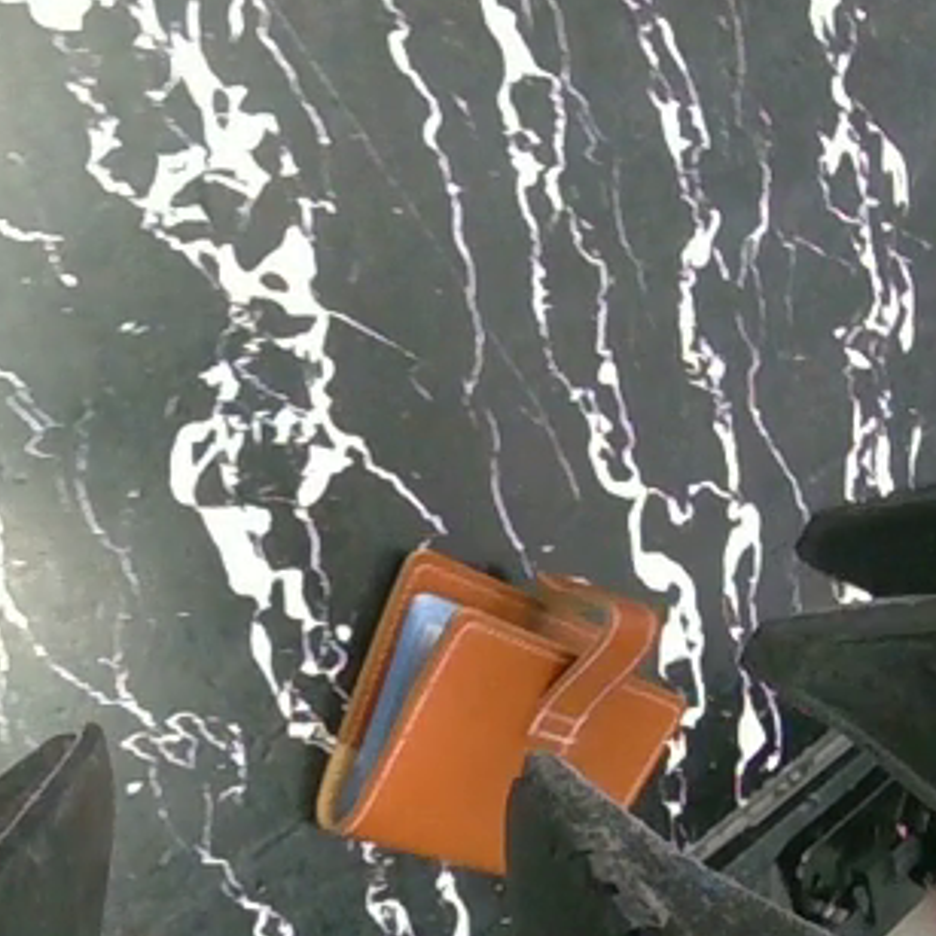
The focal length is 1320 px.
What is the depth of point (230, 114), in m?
0.316
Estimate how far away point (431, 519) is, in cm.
37.3
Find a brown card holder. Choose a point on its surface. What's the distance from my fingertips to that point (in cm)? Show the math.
Where the fingertips would meet: pixel (296, 755), depth ≈ 14.9 cm
Brown card holder: pixel (525, 690), depth ≈ 36.3 cm
Ahead = object depth - fingertip depth = 36.3 - 14.9 = 21.4 cm
Right of the fingertips ≈ 5.9 cm
Down from the fingertips ≈ 0.8 cm
Total distance = √(ahead² + right² + down²) = √(21.4² + 5.9² + 0.8²) = 22.2 cm
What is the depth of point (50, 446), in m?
0.301
